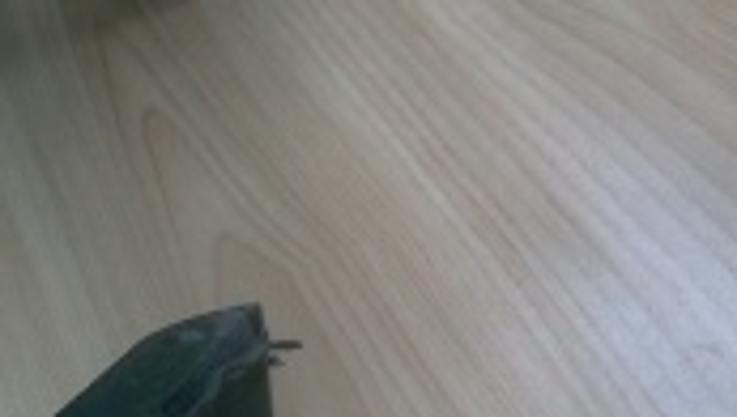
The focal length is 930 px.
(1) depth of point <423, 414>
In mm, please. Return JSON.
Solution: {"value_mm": 205}
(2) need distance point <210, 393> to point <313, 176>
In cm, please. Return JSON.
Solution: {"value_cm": 17.5}
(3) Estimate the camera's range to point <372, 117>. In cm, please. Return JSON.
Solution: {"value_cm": 26.5}
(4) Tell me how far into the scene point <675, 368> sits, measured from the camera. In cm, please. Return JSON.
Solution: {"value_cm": 19.2}
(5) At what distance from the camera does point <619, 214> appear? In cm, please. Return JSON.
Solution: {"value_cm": 22.0}
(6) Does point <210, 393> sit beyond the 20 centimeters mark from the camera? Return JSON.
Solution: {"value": false}
